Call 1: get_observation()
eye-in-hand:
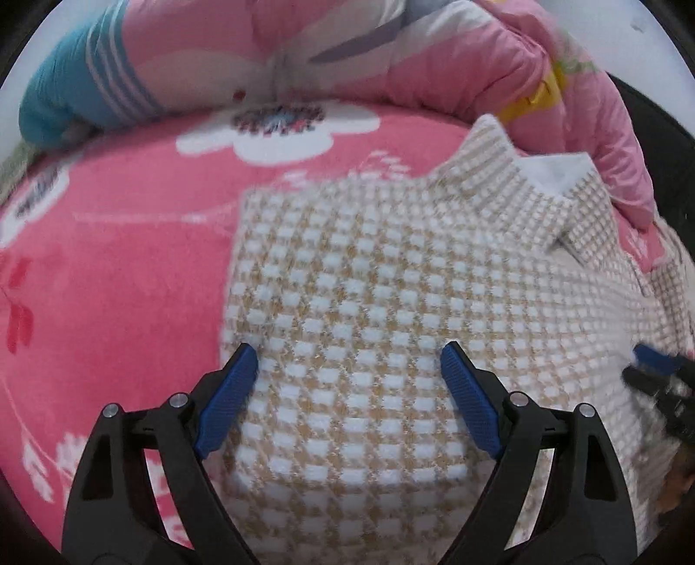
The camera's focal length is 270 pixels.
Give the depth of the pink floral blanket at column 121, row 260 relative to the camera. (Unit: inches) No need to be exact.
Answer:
6 inches
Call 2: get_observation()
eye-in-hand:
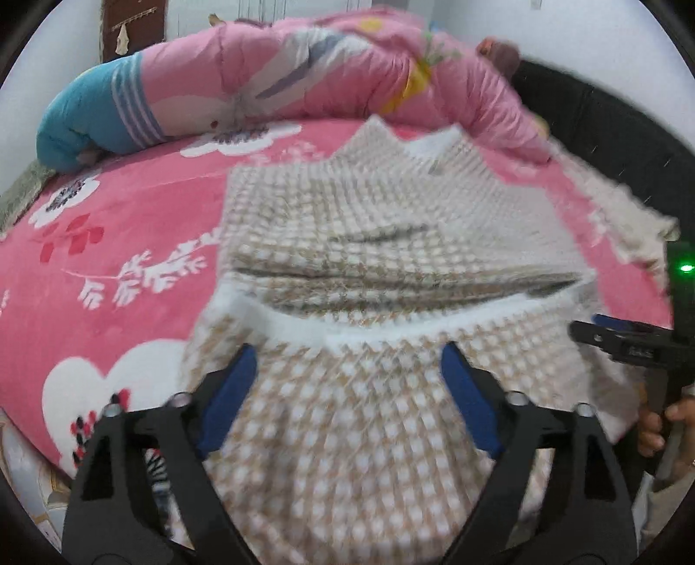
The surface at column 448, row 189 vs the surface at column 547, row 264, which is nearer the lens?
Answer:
the surface at column 547, row 264
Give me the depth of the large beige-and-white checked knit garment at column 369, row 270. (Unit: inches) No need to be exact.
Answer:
7 inches
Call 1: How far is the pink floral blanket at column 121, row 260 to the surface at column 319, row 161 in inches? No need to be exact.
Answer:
8 inches
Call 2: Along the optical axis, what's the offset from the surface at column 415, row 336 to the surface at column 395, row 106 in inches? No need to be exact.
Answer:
14 inches
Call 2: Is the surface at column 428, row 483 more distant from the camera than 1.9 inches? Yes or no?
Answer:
yes
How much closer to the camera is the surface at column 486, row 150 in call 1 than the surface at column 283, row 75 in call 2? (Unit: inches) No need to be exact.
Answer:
9 inches
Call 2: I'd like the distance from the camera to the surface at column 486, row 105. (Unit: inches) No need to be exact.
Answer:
21 inches
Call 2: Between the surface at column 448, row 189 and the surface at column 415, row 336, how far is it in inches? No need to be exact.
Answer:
7 inches
